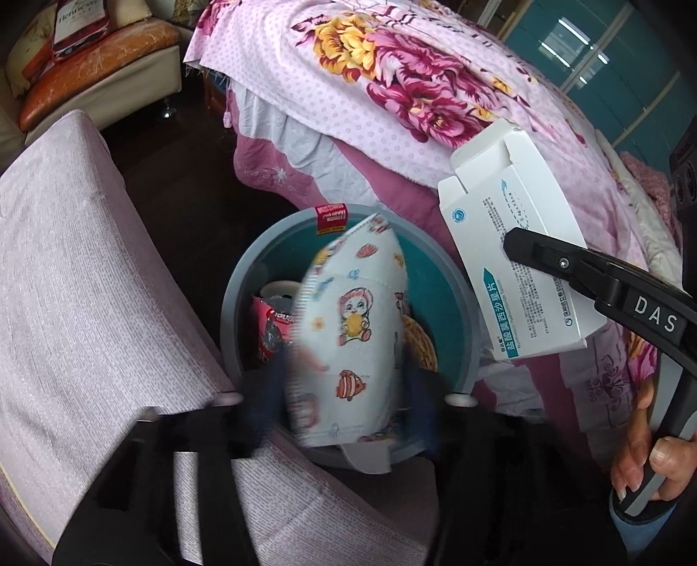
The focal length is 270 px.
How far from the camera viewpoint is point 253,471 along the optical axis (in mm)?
105

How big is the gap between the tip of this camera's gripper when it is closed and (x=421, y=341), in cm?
17.5

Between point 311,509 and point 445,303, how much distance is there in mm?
230

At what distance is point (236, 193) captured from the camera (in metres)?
0.79

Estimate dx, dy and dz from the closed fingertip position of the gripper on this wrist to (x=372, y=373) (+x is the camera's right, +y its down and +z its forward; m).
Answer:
(0.013, 0.003, -0.022)

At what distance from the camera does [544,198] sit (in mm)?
110

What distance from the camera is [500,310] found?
0.14 metres

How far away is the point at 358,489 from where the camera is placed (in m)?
0.20

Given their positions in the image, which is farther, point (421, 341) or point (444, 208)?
point (421, 341)

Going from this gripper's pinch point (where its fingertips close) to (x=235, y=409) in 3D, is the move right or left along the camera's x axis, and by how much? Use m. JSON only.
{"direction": "left", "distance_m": 0.035}

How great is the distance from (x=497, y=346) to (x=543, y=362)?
233 mm

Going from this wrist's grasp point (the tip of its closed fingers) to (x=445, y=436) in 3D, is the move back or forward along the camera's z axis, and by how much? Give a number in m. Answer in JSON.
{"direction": "back", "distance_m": 0.063}

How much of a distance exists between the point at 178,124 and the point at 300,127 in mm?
868

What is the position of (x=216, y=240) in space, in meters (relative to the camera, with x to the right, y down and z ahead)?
(-0.377, -0.131, 0.739)

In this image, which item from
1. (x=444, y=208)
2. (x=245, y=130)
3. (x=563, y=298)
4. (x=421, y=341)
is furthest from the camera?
(x=245, y=130)

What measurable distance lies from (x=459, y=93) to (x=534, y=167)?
156 mm

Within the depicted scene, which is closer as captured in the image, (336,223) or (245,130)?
(336,223)

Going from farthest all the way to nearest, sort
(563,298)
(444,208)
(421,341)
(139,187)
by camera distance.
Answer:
1. (139,187)
2. (421,341)
3. (444,208)
4. (563,298)

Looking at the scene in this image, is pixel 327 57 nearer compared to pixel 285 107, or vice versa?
pixel 327 57

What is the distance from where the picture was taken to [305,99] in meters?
0.28

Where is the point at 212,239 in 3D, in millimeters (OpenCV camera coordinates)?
(-389, -135, 738)

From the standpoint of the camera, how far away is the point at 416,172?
0.796 ft

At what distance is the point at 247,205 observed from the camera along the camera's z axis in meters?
0.79

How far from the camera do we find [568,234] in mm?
106

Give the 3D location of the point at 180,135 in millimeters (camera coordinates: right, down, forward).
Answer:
(-638, -587, 799)

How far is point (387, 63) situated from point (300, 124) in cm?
18.8

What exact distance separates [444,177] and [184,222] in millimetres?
776
